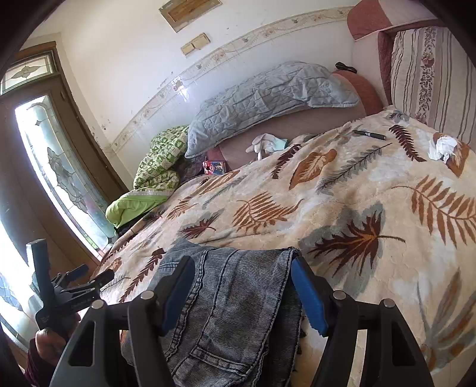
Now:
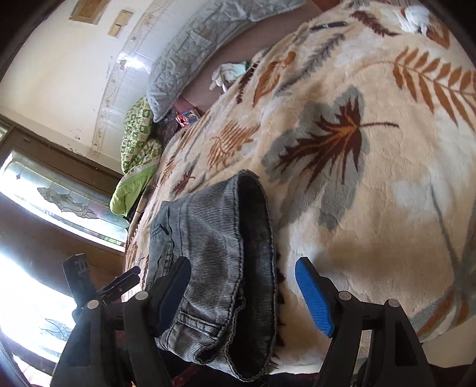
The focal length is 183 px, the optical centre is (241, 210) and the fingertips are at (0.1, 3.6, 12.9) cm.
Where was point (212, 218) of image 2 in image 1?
[262, 277]
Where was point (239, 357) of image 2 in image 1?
out of view
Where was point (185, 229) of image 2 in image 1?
[229, 278]
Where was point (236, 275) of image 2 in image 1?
[265, 327]
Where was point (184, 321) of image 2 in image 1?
[201, 357]
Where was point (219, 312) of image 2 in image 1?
[247, 354]
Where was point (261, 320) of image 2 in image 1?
[280, 365]
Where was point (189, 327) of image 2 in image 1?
[206, 363]
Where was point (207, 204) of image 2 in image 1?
[260, 264]
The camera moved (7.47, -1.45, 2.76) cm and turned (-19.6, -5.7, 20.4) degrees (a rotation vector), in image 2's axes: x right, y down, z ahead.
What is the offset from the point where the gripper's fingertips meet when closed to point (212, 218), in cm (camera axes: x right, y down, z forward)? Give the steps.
In image 1: (262, 277)
Lens distortion: small
Without the rotation = (262, 277) rotated by (19.6, 5.7, -20.4) degrees = (289, 199)
Disparity in x = 289 - 212 = 77 px
Pixels from centre = 289 - 241 = 48 px
Depth = (focal length * move right - pixels from centre * move ahead) / disparity = (183 * 7.47 - 48 * 2.76) / 77 = (1367.01 - 132.48) / 77 = 1234.53 / 77 = 16.0 cm
Right of the camera = (x - centre x) * depth / focal length = (212 - 241) * 16.0 / 183 = -2.5 cm
Down from the camera = (y - centre y) * depth / focal length = (218 - 210) * 16.0 / 183 = 0.7 cm
Offset = (right, down, depth) - fingertips = (-2.5, 0.7, 16.0) - (0.1, 3.6, 12.9) = (-2.6, -2.9, 3.1) cm
Is that point where the fingertips would close? no
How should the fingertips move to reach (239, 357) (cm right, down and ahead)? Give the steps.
In image 1: out of view, so can't triangulate
Depth by eye: about 11.6 cm
Right of the camera: about -0.1 cm
Down from the camera: about 12.2 cm
Offset = (right, down, depth) - fingertips = (-0.1, 12.2, 11.6) - (0.1, 3.6, 12.9) = (-0.2, 8.6, -1.3) cm
Is that point where the fingertips would close? no
